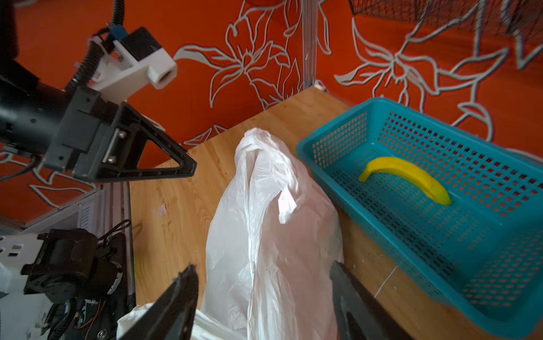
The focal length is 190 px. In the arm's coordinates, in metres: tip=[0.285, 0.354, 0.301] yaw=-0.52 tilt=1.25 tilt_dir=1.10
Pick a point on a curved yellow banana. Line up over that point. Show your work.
Curved yellow banana: pixel (393, 165)
Going straight down, the gripper lands at: (285, 315)
Offset right in the image ~ 0.246 m
Offset up in the image ~ 0.254 m
Image right, in the arm's axes = (cos(yaw), sin(yaw)) = (cos(-0.52), sin(-0.52)) = (0.868, -0.497)
Image up, in the arm's axes = (-sin(yaw), cos(yaw)) = (0.497, 0.868)
Move = offset right * image right + offset up * image up = 0.246 * (0.868, -0.497) + 0.254 * (0.497, 0.868) = (0.340, 0.098) m
Target = tip + move = (0.285, 0.354) + (0.340, 0.098) = (0.625, 0.452) m
Distance to move = sqrt(0.340**2 + 0.098**2) = 0.354 m
Lined up before moving (within 0.02 m)? 0.354 >= 0.02, so no
